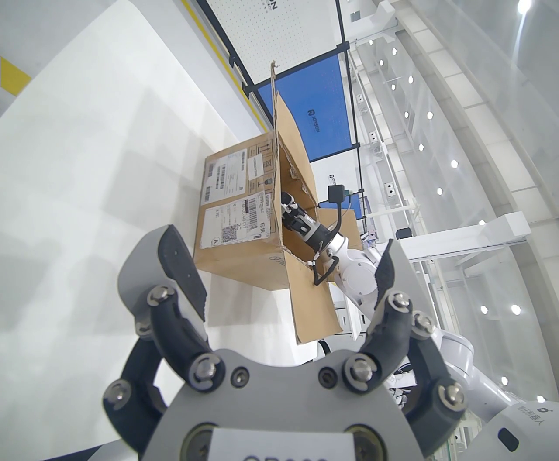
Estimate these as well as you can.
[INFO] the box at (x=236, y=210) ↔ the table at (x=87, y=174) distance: 19.0 centimeters
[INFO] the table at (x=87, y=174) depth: 22.5 centimeters
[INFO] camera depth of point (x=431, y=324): 7.9 centimeters
